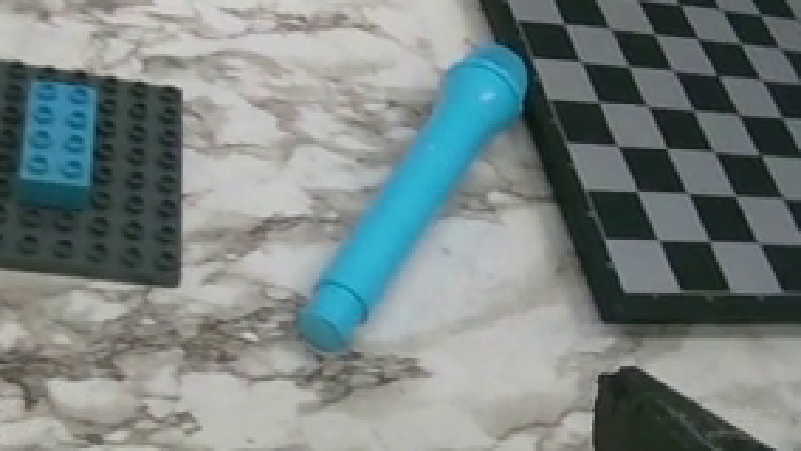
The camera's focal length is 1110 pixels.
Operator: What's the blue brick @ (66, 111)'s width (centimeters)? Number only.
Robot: 3.2
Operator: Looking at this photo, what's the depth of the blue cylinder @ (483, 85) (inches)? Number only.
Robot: 24.8
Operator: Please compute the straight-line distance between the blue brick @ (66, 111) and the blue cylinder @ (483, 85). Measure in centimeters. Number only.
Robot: 23.5
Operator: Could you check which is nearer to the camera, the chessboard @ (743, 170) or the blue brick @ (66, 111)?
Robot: blue brick
